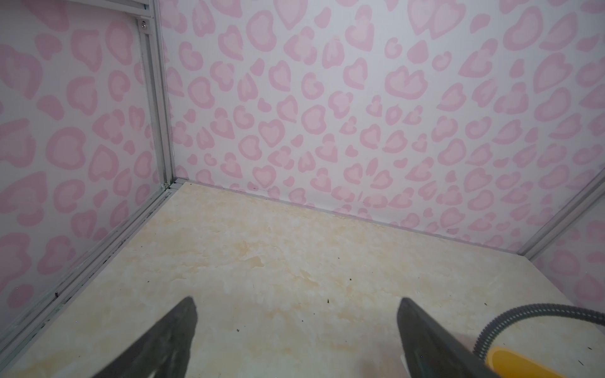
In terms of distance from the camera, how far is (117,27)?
1.368 feet

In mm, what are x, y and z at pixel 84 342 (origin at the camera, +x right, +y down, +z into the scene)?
(-298, 204, 299)

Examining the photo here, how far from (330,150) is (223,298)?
0.43 meters

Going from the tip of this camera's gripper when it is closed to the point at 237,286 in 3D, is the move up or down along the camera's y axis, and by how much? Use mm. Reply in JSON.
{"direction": "down", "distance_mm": 128}

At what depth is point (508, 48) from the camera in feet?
1.52

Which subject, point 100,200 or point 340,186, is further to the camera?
point 340,186

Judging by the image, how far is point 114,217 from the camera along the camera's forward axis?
1.646 ft

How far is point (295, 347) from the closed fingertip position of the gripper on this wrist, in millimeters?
319

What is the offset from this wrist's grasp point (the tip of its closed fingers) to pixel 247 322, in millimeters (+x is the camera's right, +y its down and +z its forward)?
(-80, 164, 269)

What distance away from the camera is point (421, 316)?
3.05 inches

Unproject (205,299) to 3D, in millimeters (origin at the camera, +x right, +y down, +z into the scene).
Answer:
(-160, 186, 380)

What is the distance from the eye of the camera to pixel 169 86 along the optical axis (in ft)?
1.79

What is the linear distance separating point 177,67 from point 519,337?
960 millimetres

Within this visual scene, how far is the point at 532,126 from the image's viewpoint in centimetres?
53.1

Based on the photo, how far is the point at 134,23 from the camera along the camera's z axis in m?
0.45

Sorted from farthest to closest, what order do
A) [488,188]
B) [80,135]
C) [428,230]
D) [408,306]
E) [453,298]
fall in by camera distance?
1. [428,230]
2. [488,188]
3. [453,298]
4. [80,135]
5. [408,306]

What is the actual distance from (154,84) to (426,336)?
659 millimetres

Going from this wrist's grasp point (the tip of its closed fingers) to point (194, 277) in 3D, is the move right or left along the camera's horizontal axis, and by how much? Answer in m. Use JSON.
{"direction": "left", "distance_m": 0.192}

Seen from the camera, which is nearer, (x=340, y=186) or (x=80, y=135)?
(x=80, y=135)

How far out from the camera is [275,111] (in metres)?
0.56

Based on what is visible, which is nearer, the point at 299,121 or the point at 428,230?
the point at 299,121

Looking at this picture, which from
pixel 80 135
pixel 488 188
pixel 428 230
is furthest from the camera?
pixel 428 230

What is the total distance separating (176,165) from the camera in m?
0.66

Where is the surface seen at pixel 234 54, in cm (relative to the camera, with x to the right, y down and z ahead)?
(-14.1, -29.7, 50.2)

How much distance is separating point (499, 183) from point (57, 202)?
103.8cm

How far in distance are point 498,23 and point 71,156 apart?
877 millimetres

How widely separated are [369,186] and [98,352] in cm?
65.0
